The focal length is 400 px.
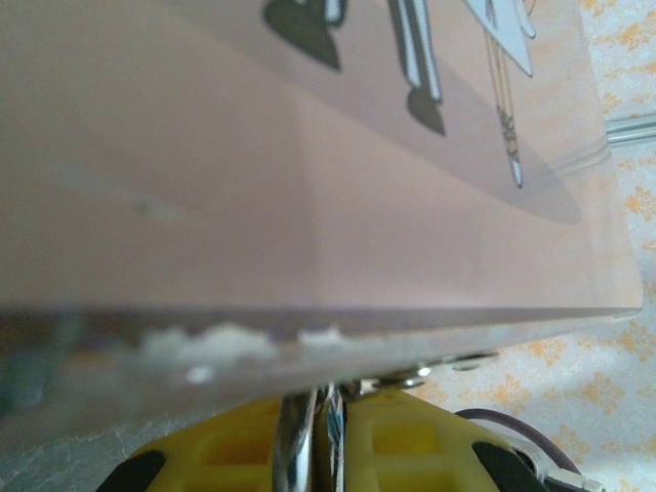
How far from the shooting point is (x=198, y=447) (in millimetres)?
62

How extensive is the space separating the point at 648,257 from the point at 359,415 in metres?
0.740

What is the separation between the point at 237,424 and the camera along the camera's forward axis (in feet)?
0.233

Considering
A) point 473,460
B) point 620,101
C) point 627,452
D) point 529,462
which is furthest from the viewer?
point 620,101

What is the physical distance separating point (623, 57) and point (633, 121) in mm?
164

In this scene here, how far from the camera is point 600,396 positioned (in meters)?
0.585

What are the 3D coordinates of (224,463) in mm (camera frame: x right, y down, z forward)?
(-15, 33, 61)

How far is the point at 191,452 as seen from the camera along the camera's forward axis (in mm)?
61

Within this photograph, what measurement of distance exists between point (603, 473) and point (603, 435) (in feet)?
0.161

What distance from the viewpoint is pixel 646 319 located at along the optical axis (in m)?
0.597

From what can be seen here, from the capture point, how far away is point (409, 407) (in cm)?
7.3

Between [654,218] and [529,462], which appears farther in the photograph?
[654,218]

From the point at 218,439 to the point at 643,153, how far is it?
83.3 cm

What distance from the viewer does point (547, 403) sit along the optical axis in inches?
23.60

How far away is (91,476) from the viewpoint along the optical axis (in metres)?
0.139

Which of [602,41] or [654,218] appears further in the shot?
[654,218]

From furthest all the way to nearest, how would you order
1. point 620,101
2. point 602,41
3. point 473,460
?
point 620,101 → point 602,41 → point 473,460

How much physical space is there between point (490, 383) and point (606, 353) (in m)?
0.174

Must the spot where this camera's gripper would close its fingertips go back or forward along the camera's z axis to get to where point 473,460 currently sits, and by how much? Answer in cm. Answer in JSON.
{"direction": "back", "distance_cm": 3.6}

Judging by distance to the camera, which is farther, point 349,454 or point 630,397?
point 630,397

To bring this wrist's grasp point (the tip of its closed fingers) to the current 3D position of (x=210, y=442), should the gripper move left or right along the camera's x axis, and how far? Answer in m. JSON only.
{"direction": "left", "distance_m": 0.019}

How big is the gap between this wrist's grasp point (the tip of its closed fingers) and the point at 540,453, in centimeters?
11.7

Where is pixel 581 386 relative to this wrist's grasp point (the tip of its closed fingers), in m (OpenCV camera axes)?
(0.384, 0.174, 0.501)

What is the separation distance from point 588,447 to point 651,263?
29.3 centimetres

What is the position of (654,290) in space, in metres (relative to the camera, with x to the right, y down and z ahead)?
(0.502, 0.066, 0.605)

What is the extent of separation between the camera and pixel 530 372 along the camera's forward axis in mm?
618

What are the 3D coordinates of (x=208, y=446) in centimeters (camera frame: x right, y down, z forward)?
(-1.8, 3.1, 6.3)
